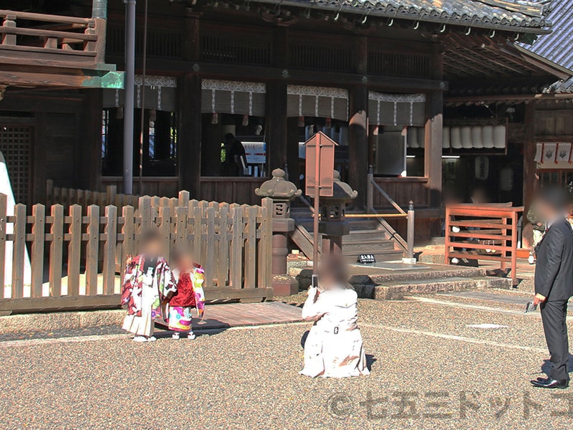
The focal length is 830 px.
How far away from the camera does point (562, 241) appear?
7.41 metres

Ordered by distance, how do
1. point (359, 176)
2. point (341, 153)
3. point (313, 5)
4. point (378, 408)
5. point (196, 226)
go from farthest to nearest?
point (341, 153), point (359, 176), point (313, 5), point (196, 226), point (378, 408)

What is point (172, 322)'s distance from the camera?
29.0ft

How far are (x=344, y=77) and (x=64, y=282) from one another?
7939mm

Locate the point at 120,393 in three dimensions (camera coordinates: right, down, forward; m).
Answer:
(-1.34, 1.44, 6.76)

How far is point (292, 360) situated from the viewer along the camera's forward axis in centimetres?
804

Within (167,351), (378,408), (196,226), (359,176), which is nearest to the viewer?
(378,408)

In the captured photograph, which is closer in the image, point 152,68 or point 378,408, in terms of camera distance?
point 378,408

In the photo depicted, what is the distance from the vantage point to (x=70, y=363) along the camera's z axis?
7697 mm

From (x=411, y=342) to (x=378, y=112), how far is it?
9.37 metres

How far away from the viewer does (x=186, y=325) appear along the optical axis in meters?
8.89

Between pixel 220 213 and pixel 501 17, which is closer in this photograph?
pixel 220 213

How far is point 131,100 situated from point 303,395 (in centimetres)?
773

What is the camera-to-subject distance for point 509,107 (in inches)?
818

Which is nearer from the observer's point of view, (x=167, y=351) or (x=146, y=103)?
(x=167, y=351)

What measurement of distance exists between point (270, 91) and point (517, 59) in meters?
5.85

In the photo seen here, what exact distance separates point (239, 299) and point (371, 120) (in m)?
7.71

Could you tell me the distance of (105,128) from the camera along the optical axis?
1670 cm

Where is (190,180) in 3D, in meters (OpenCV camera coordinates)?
(-1.76, -0.62, 15.25)

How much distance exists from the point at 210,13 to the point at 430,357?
9179 millimetres

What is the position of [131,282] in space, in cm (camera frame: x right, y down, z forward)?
(-159, 69, 859)

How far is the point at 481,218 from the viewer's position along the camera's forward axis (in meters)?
17.8

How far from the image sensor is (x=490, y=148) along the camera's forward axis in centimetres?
2050
